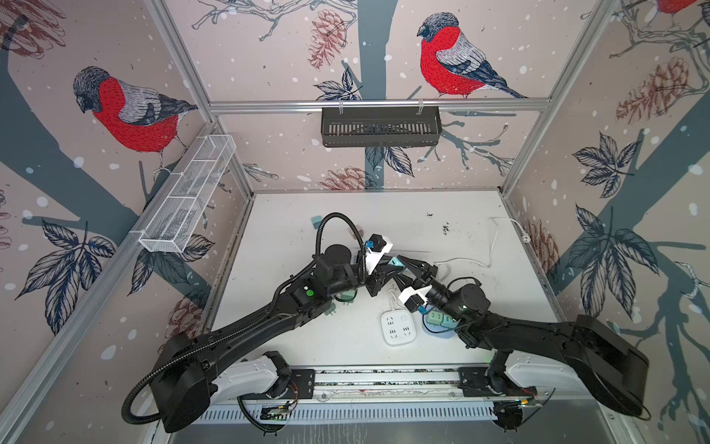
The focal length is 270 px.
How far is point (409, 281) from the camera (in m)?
0.719
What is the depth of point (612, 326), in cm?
73.0
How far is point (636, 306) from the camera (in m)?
0.654
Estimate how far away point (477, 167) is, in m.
1.187
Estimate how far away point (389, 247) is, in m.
0.609
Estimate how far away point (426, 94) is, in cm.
95.1
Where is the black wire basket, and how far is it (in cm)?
(342, 127), 95.5 cm
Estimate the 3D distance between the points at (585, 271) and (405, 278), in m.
0.566
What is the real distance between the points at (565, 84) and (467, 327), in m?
0.838
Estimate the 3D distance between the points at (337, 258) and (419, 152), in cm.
74.0
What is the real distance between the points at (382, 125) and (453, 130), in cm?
28.0
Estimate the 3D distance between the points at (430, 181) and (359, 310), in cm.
67.2
